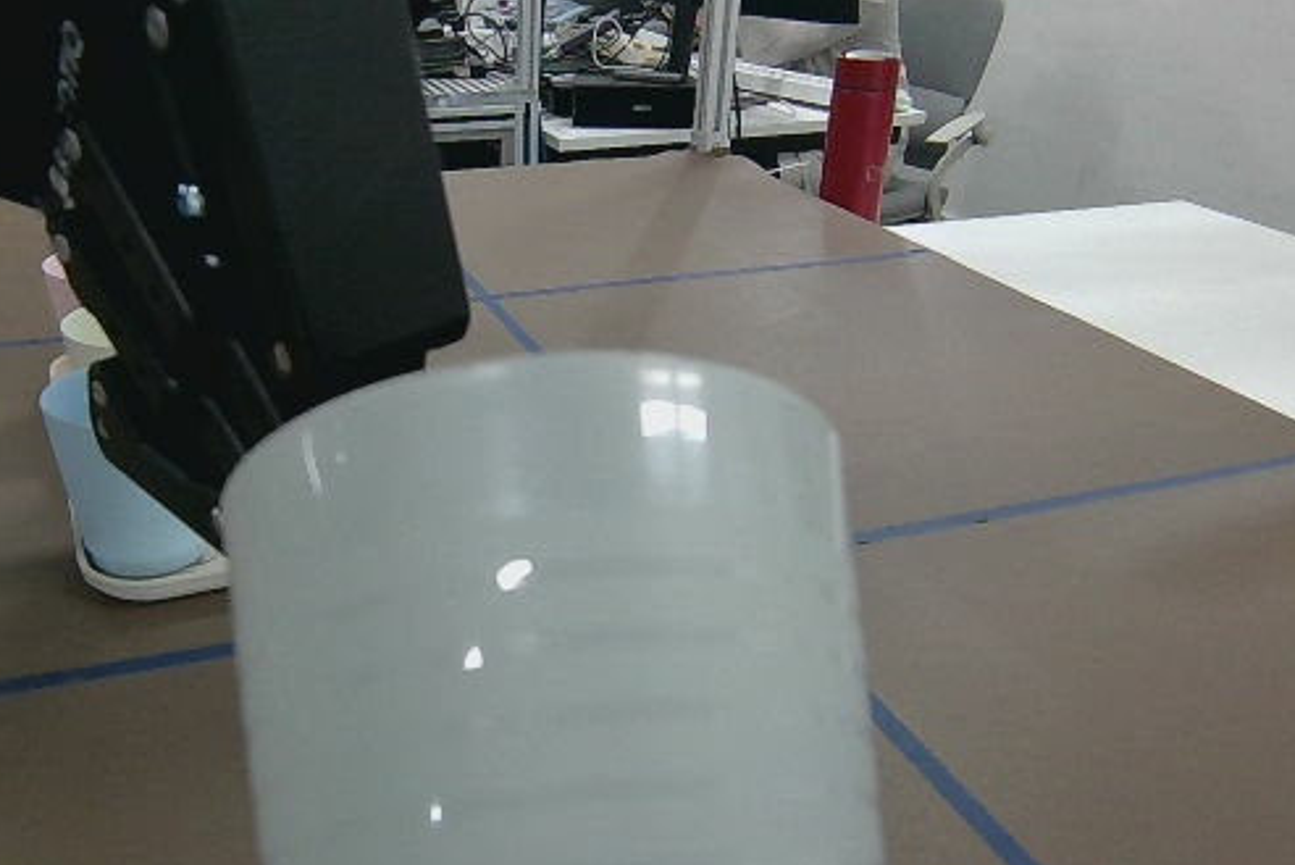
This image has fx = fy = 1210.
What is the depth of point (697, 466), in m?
0.128
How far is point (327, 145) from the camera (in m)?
0.174
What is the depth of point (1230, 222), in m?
1.487
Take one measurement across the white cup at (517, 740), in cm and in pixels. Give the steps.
Actual span ≈ 7.1 cm
Endpoints: (249, 767), (869, 705)
Apparent span = √((869 − 249)² + (767 − 705)²) = 623 px
